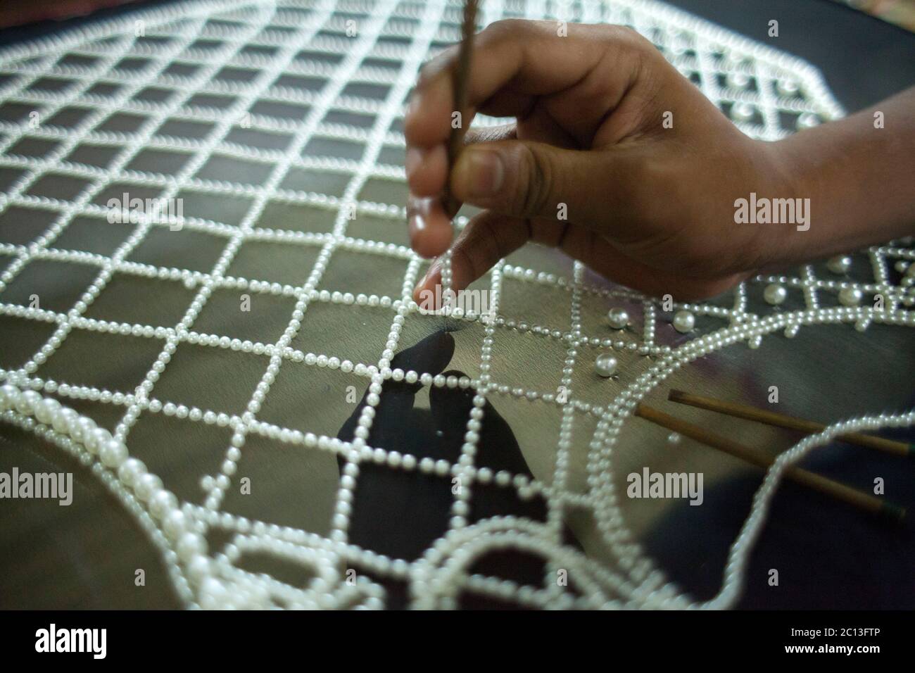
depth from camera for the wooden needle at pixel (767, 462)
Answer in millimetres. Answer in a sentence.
The range from the camera to the wooden needle at pixel (767, 462) is 327 millimeters.
